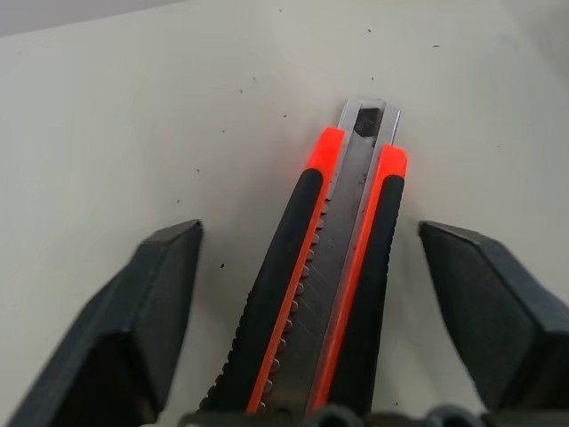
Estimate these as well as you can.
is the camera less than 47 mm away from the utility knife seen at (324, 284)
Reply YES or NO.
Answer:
NO.
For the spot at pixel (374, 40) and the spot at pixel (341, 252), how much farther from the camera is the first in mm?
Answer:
42 mm.
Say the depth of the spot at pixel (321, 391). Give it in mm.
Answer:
73 mm.
